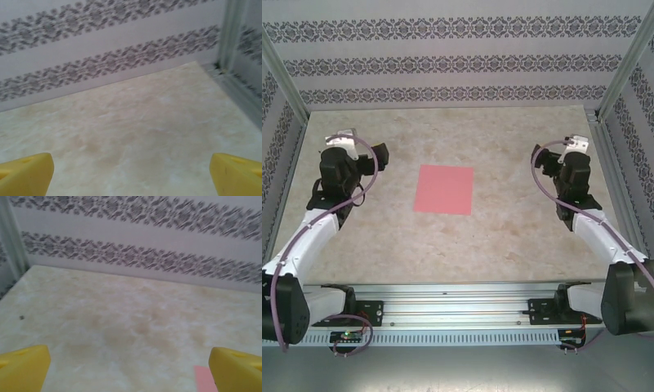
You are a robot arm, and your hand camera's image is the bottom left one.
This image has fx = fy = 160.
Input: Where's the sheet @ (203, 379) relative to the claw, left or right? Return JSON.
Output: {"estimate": "right"}
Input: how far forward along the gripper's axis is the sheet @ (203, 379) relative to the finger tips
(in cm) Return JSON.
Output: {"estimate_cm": 13.5}
